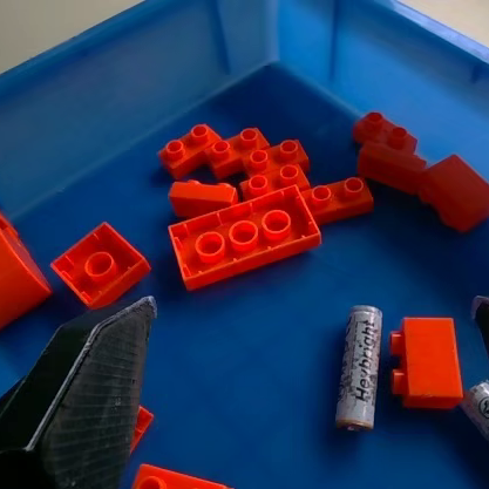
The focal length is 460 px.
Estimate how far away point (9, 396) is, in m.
0.061
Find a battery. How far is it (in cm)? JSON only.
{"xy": [357, 392], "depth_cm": 15.8}
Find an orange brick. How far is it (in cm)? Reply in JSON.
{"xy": [427, 381], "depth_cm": 15.4}
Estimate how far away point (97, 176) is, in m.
0.237
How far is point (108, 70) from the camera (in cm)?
21.7
